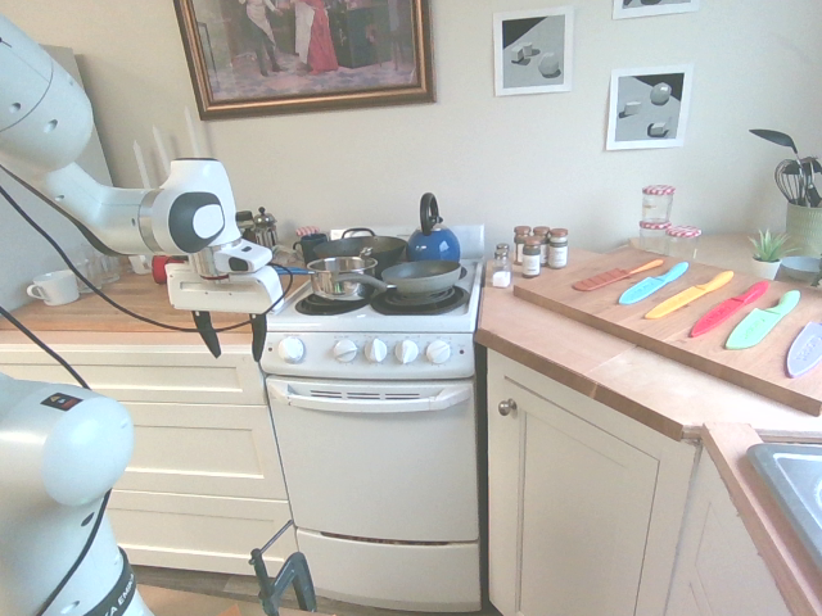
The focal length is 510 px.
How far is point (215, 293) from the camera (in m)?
0.848
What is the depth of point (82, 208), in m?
0.665
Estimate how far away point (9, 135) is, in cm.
46.6
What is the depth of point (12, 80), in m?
0.438
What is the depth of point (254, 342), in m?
0.881
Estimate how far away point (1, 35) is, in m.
0.427
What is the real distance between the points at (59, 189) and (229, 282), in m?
0.272
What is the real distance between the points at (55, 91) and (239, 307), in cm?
42.6
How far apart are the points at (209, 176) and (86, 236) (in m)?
0.186
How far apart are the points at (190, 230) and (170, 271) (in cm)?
19.8
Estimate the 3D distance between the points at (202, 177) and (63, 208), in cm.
17.8
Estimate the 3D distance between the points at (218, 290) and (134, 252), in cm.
15.4
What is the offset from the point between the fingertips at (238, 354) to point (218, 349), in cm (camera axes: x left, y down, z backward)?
3.8, -0.9, -0.8
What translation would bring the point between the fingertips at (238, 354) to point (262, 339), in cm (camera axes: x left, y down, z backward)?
-5.1, -2.9, 2.5
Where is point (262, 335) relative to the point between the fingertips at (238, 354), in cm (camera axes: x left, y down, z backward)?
-5.2, -3.6, 2.9
